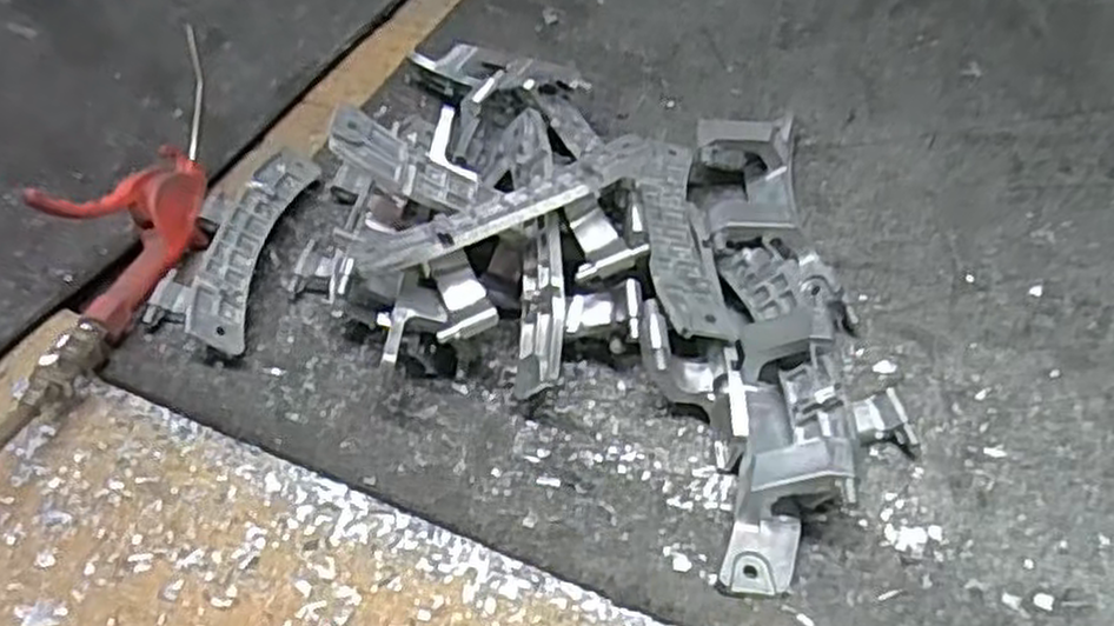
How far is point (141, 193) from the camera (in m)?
0.501
